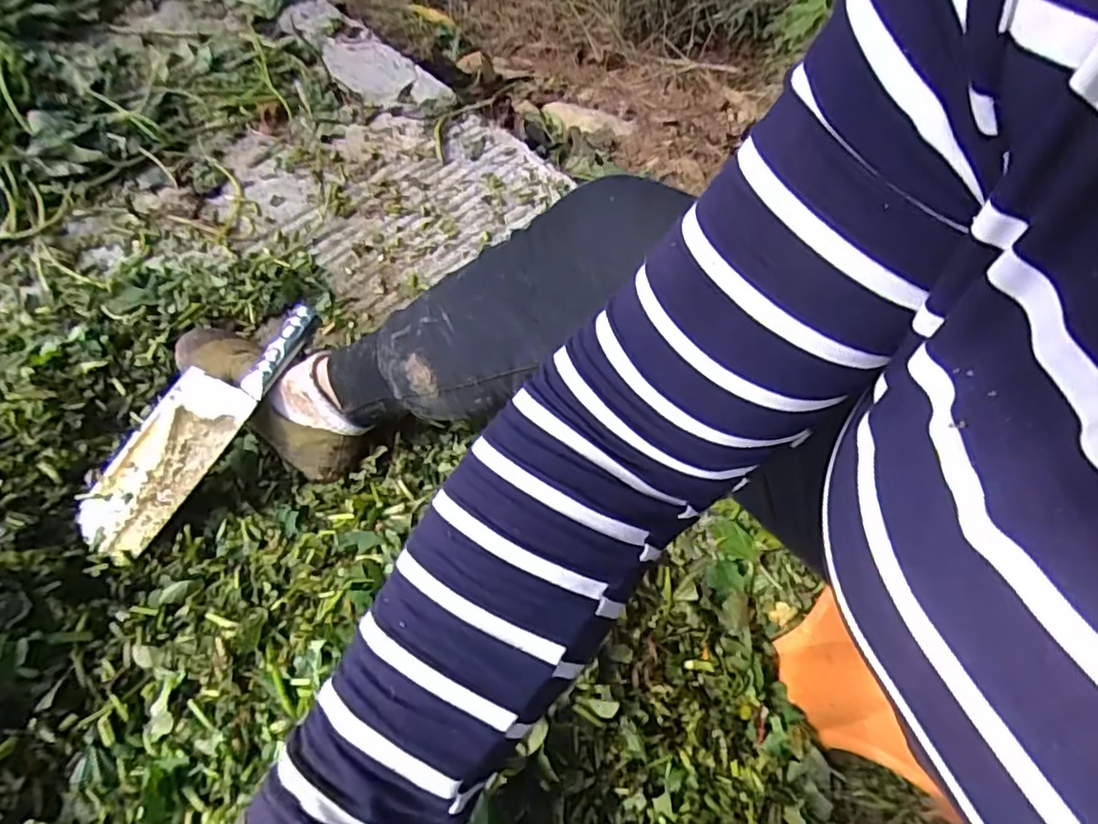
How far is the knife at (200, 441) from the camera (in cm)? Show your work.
Edge pixels: (299, 304), (93, 551)
True size parallel to the image plane ≈ 32.1 cm
Size in the image = √((299 - 93)² + (551 - 304)²) = 322 px
Focal length ≈ 610 px
Distance from the camera = focal length × true size / size in the image = 610 × 32.1 / 322 = 60.8 cm
